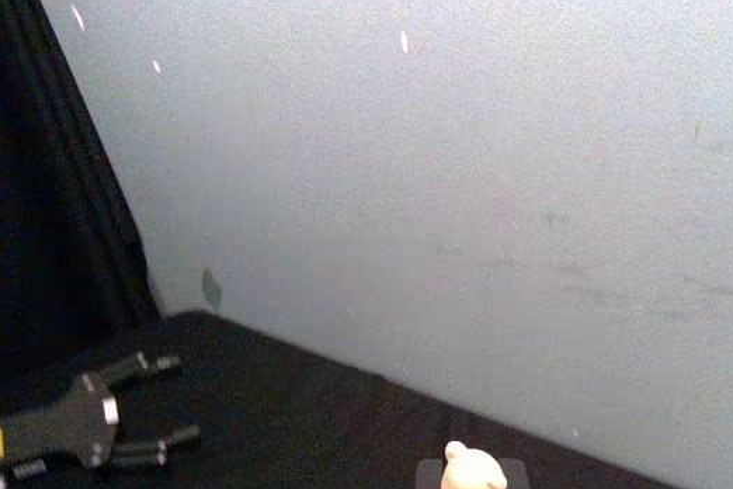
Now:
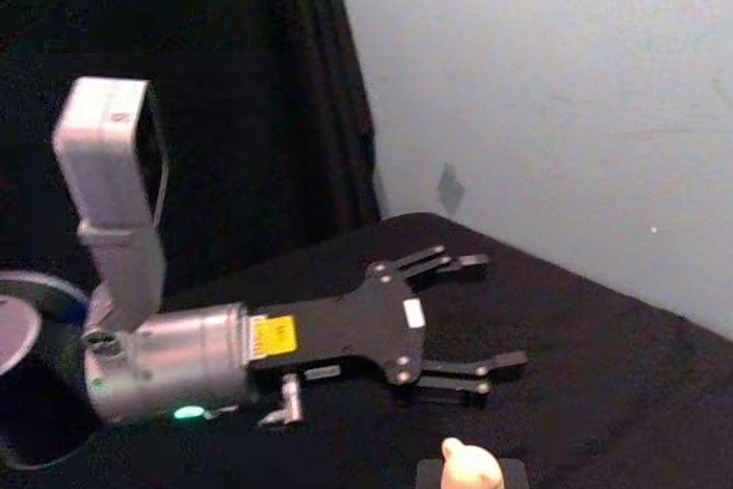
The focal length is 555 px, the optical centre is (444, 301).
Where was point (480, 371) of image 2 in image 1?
[161, 446]
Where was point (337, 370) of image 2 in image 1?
[42, 463]
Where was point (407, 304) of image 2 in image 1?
[106, 404]
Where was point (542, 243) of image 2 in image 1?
[284, 329]
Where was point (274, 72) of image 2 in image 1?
[30, 195]
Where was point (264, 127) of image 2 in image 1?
[23, 245]
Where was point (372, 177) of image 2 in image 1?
[146, 280]
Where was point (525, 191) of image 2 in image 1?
[264, 288]
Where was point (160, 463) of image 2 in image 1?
out of view
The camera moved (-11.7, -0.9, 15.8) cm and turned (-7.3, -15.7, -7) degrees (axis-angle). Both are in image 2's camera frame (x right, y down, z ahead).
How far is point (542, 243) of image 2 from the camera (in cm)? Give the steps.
Same point in image 1: (284, 329)
Lens distortion: small
With the camera's turn undone = (284, 329) rotated by (7.3, 15.7, 7) degrees = (442, 248)
Parallax in x = 442 - 542 = -100 px
Pixels from centre = 442 - 444 = -2 px
Depth = (focal length * move right - pixels from centre * move ahead) / parallax = (555 * (-11.7) - (-2) * 15.8) / (-100) = (-6493.5 - (-31.6)) / (-100) = -6461.9 / (-100) = 64.6 cm
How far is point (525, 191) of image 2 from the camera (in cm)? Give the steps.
Same point in image 1: (264, 288)
Lens distortion: small
With the camera's turn undone = (264, 288) rotated by (7.3, 15.7, 7) degrees = (428, 207)
Parallax in x = 428 - 525 = -97 px
Pixels from centre = 428 - 444 = -16 px
Depth = (focal length * move right - pixels from centre * move ahead) / parallax = (555 * (-11.7) - (-16) * 15.8) / (-97) = (-6493.5 - (-252.8)) / (-97) = -6240.7 / (-97) = 64.3 cm
